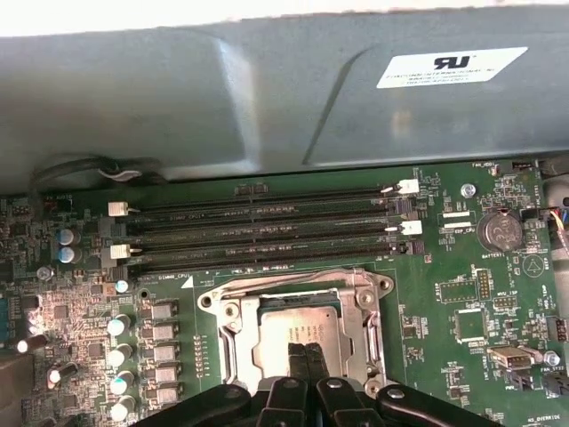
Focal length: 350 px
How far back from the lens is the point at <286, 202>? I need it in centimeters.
18.5 cm
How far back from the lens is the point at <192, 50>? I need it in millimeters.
74 mm
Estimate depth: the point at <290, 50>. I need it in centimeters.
7.3 cm
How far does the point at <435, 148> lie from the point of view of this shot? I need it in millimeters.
168 mm
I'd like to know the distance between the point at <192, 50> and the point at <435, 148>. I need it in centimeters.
13.1 cm
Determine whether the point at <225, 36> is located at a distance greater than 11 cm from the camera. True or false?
false
